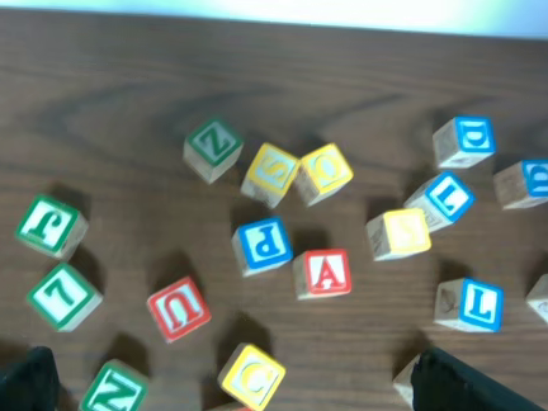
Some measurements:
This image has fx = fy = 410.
Q: Which way should I push the pale yellow-faced cube at column 397, row 230 to get it closer to the green block at column 112, row 401: left or right, from the camera's view?
A: left
Q: Two claims: the yellow cube at column 273, row 169 is to the left of the pale yellow-faced cube at column 397, row 230, or the yellow cube at column 273, row 169 is to the right of the pale yellow-faced cube at column 397, row 230, from the camera's view. Which direction appears in the true claim: left or right?
A: left
Q: To make more packing room between the gripper and the green block at column 112, row 401, which direction should the green block at column 112, row 401 be pushed, as seen from the camera, left or right?
A: left
